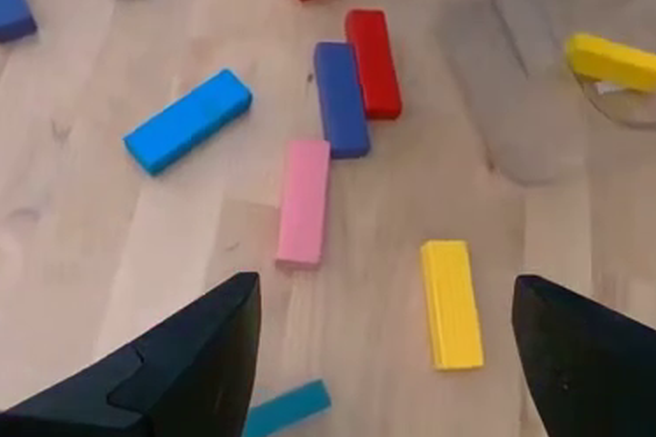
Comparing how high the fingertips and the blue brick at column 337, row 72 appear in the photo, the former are lower.
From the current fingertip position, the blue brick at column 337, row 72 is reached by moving 10 millimetres left, 14 millimetres up and 268 millimetres forward.
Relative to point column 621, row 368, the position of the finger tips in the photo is higher.
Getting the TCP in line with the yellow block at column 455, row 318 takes 56 millimetres right and 110 millimetres down.
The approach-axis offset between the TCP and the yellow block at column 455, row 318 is 181 millimetres.
